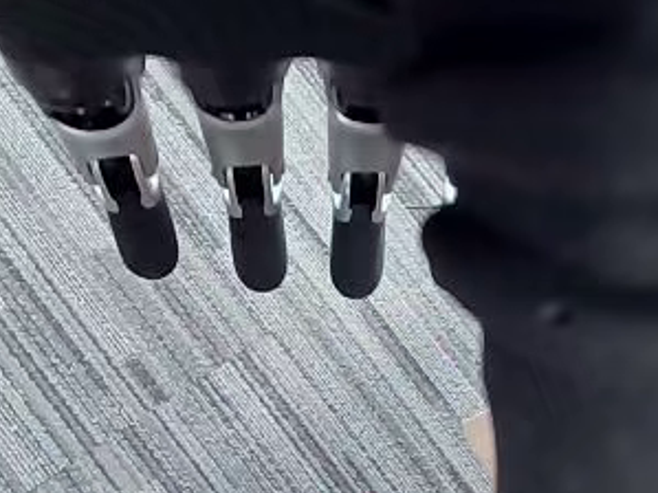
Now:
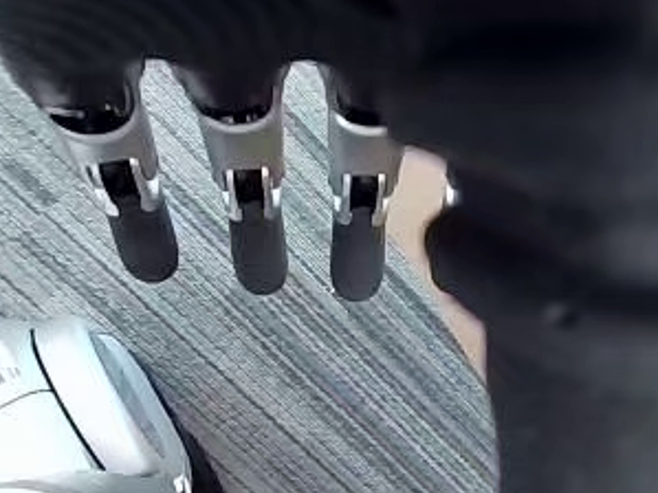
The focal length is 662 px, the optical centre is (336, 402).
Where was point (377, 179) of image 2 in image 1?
on the gripper
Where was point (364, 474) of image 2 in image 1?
out of view
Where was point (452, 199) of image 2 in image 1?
on the gripper
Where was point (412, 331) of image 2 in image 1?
out of view
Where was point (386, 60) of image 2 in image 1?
on the gripper
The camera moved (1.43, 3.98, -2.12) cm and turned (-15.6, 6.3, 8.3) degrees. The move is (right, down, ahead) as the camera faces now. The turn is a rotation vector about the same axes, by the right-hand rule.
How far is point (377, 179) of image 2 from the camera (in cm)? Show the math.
Same point in image 1: it moves with the camera, so can't triangulate
Depth ≈ 14.2 cm
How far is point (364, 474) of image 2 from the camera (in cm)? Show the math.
Same point in image 1: out of view, so can't triangulate
Depth ≈ 64.3 cm
